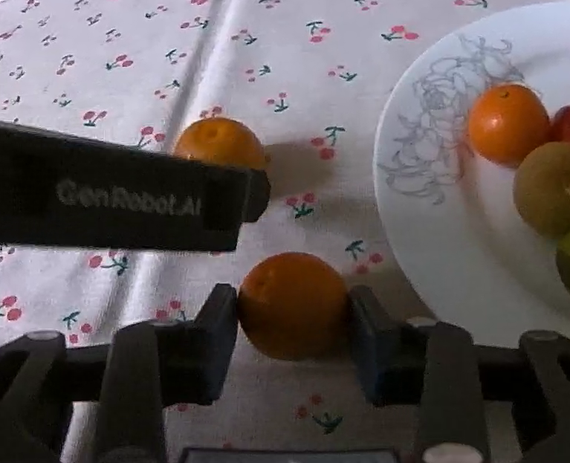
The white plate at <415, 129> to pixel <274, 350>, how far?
10.7 cm

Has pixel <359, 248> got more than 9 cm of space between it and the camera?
Yes

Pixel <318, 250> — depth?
19.2 cm

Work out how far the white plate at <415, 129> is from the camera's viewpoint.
20.0 cm

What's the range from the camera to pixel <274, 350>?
13.4 cm

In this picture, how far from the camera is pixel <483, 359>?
8.9 cm

